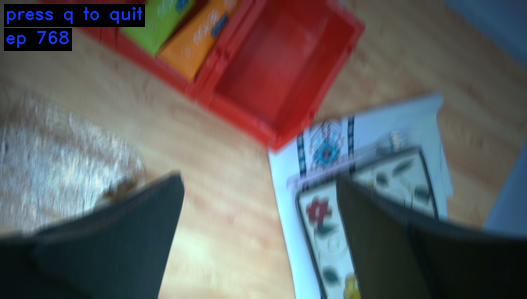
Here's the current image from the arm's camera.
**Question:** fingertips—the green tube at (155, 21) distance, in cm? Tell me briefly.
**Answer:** Around 23.9 cm to the green tube at (155, 21).

